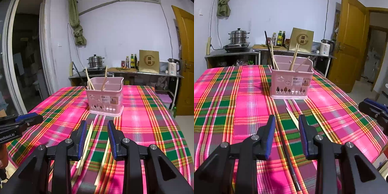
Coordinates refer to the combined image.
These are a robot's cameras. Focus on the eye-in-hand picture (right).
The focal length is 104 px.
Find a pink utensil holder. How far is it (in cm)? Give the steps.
Position in the image: (292, 83)
Opposite edges: (290, 99), (293, 55)
Apparent span = √((293 − 290)² + (99 − 55)²) = 44 px
True span ≈ 16.0 cm
Distance from the camera = focal length × true span ÷ apparent span = 104 × 16.0 ÷ 44 = 37.8 cm
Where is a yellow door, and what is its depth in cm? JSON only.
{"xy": [347, 42], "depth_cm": 137.5}
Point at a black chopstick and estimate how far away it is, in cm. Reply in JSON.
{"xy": [284, 148], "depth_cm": 21.5}
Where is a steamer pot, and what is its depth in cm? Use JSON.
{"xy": [238, 37], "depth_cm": 112.5}
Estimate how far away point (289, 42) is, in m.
1.260
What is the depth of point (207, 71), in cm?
52.7
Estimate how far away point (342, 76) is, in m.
1.712
